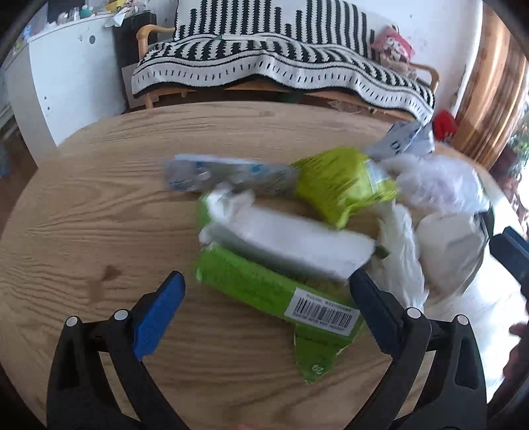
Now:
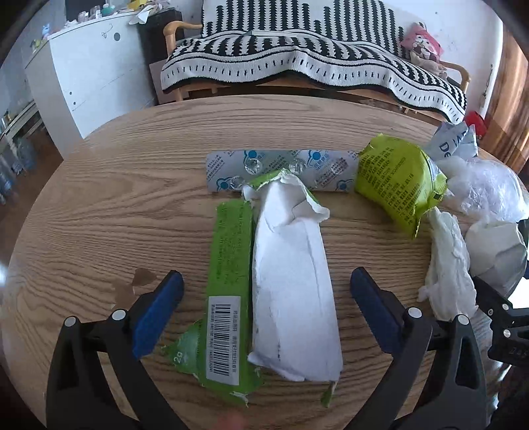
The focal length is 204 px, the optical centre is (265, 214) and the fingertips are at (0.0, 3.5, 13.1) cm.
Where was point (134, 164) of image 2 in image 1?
[102, 172]
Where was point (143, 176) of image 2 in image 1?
[111, 182]
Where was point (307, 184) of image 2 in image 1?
[251, 191]
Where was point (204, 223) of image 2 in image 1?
[163, 223]
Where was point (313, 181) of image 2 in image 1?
[256, 188]
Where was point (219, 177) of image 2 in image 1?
[176, 182]
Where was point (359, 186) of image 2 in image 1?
[300, 190]
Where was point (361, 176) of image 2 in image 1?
[301, 182]
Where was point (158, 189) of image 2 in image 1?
[124, 194]
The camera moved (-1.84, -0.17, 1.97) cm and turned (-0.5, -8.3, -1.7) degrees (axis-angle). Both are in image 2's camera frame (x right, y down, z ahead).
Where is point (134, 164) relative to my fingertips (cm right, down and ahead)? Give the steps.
In image 1: (102, 172)
Lens distortion: too large to triangulate
Depth by eye: about 18.5 cm
Right of the camera: about -14.4 cm
Down from the camera: about -5.5 cm
Offset = (right, down, depth) - fingertips = (-14.4, -5.5, 18.5) - (0.0, 3.5, 13.1) = (-14.4, -9.0, 5.4) cm
Is that point where the fingertips would close? no
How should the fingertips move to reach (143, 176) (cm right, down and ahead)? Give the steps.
In image 1: (111, 182)
Lens distortion: too large to triangulate
Depth by eye: about 17.3 cm
Right of the camera: about -12.0 cm
Down from the camera: about -3.8 cm
Offset = (right, down, depth) - fingertips = (-12.0, -3.8, 17.3) - (0.0, 3.5, 13.1) = (-12.0, -7.3, 4.2) cm
Is that point where the fingertips would close? no
